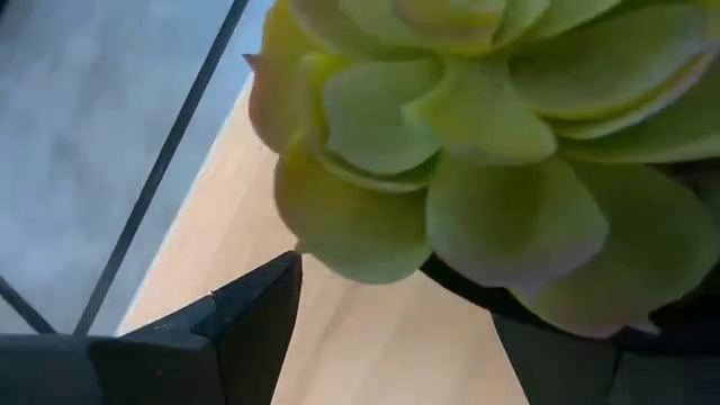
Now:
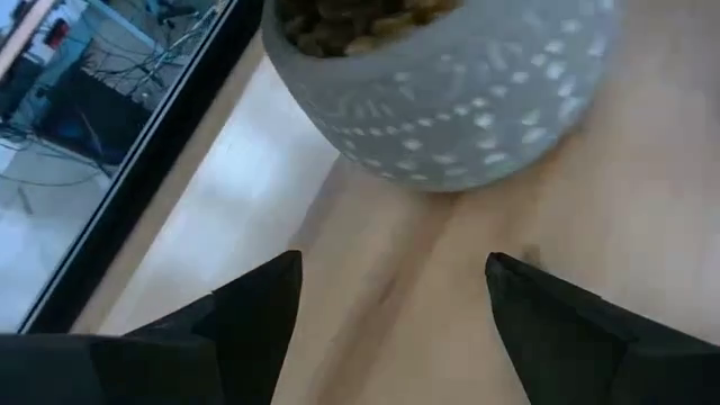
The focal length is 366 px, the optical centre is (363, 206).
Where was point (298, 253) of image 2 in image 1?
on the gripper
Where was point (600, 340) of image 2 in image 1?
on the gripper
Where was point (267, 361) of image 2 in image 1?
on the gripper
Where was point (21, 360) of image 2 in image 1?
on the gripper
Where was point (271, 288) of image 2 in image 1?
on the gripper
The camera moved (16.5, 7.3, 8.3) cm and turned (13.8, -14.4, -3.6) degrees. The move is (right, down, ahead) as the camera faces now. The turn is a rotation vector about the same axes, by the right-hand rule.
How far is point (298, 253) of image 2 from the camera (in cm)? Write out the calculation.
Match in image 1: it moves with the camera, so can't triangulate
Estimated depth ≈ 10.5 cm
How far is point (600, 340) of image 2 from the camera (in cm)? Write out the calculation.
Match in image 1: it moves with the camera, so can't triangulate
Estimated depth ≈ 6.2 cm
